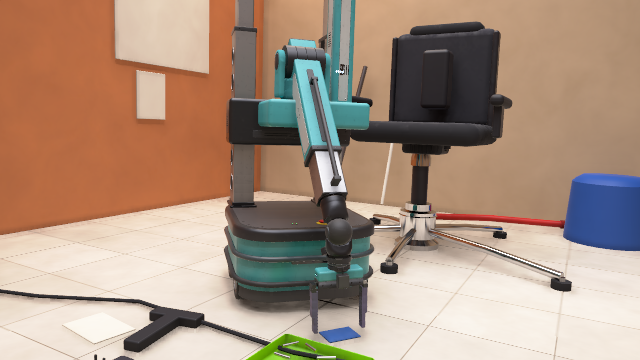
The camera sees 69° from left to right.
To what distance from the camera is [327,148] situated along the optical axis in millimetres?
1380

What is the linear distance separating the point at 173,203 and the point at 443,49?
206.7 centimetres

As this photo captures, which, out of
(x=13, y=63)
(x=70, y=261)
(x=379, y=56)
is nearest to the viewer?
(x=70, y=261)

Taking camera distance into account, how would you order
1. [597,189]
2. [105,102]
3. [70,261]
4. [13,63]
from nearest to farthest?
[70,261] < [13,63] < [597,189] < [105,102]

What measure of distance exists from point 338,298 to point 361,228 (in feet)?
0.926

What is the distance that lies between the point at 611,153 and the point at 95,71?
3108 mm

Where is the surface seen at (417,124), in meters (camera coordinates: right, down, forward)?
(0.439, -0.250, 2.119)

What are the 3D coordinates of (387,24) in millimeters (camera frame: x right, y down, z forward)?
(502, -1156, 3494)

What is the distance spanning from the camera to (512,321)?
4.821 feet

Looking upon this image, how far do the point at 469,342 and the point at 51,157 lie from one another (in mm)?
2289

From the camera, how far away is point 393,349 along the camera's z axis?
1.256 metres

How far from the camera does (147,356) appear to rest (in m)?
1.176

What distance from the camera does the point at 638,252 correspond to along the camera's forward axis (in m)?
2.405

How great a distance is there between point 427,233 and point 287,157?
1.952 m

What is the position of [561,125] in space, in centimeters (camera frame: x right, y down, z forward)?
(153.5, -34.6, 298.8)

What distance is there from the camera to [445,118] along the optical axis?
2534mm

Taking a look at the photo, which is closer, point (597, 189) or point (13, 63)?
point (13, 63)

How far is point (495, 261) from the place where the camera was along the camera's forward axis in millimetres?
2149

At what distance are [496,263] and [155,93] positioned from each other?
7.558 feet

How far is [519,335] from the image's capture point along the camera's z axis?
1369mm

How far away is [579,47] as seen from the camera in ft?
9.531

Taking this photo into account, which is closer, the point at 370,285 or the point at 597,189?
the point at 370,285

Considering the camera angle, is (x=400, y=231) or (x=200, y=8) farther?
(x=200, y=8)
